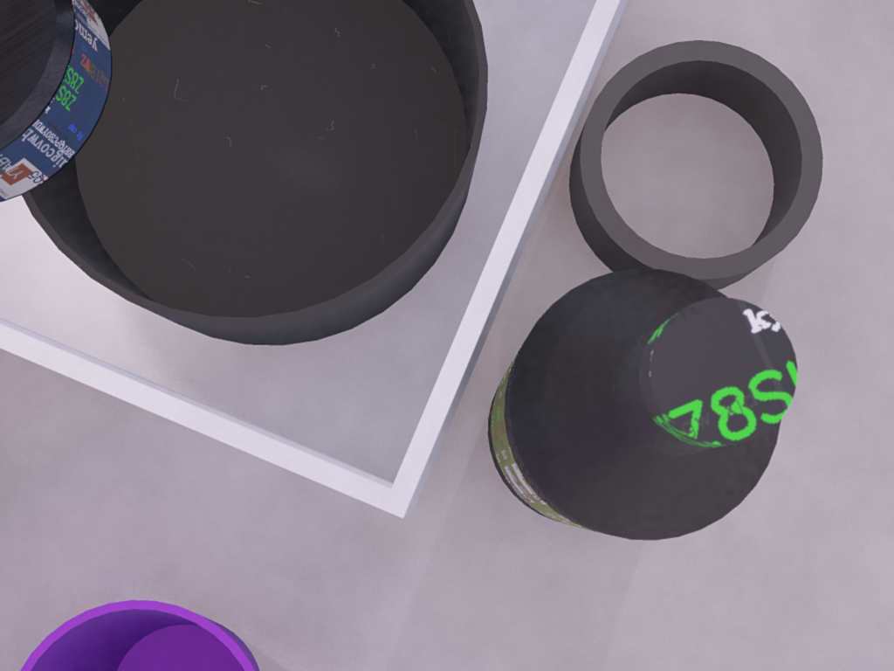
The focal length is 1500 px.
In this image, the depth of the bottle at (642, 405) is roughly 0.33 m.
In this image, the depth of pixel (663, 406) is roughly 0.30 m.
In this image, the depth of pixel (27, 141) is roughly 0.47 m.
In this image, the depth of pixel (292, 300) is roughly 0.60 m.
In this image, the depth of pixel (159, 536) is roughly 0.60 m.
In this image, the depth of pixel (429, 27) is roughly 0.61 m.
